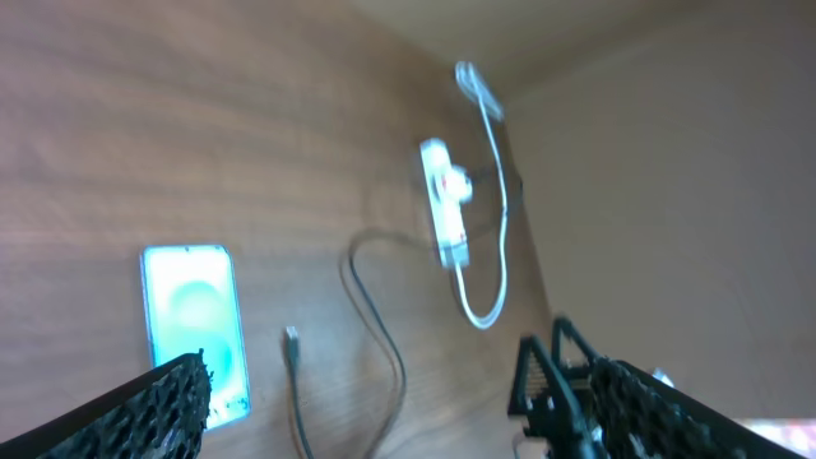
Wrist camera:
Give the along-axis distance from the fingertip plane to the phone seen at (x=188, y=278). I need it in mm. Tell me briefly.
=> The phone seen at (x=188, y=278) is 216 mm ahead.
Operator question: is the phone seen at (x=188, y=278) to the gripper's left in this view?
=> yes
